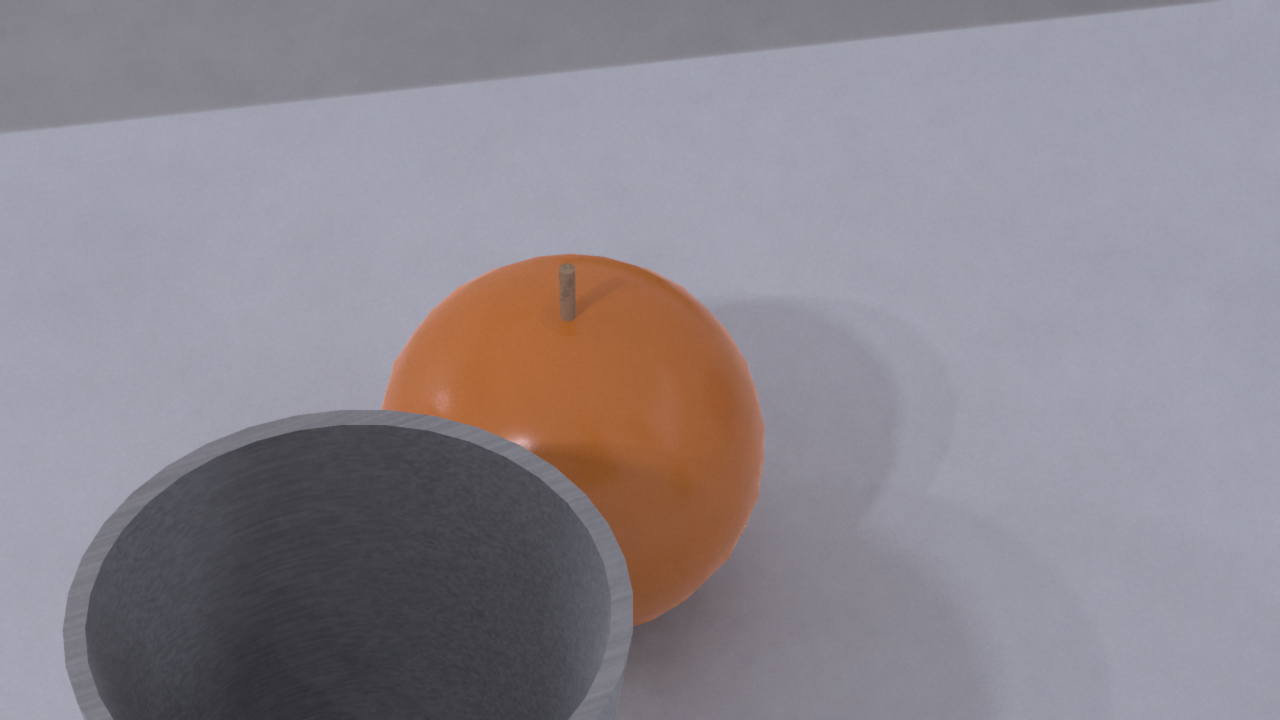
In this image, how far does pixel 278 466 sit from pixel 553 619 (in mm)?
45

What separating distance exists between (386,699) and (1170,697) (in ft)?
0.43

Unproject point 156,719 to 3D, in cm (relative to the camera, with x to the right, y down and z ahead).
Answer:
(-6.9, 5.1, 53.7)

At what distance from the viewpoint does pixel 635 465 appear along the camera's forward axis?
0.58 meters

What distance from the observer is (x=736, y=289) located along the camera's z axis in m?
0.68

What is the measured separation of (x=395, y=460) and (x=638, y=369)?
0.06 meters

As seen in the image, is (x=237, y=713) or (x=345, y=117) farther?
(x=345, y=117)

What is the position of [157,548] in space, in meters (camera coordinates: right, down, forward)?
(-0.067, 0.026, 0.527)

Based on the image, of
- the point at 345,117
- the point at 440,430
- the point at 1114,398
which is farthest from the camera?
the point at 345,117

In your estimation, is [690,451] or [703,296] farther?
[703,296]

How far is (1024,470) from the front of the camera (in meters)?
0.64

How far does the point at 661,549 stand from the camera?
0.59m

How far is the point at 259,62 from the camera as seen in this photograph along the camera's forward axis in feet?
5.52

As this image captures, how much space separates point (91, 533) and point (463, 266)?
8.9 cm

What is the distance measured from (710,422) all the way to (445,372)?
4.2 cm

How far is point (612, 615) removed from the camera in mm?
508

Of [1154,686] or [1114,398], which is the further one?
[1114,398]

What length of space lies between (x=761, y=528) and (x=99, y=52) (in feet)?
3.60

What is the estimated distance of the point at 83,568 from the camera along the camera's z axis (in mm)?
514

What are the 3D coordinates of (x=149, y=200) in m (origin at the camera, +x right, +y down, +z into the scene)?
(-0.090, -0.029, 0.693)

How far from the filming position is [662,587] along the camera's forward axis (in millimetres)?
592

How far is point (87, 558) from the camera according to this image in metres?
0.52

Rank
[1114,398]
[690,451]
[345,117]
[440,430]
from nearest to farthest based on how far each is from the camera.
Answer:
[440,430]
[690,451]
[1114,398]
[345,117]
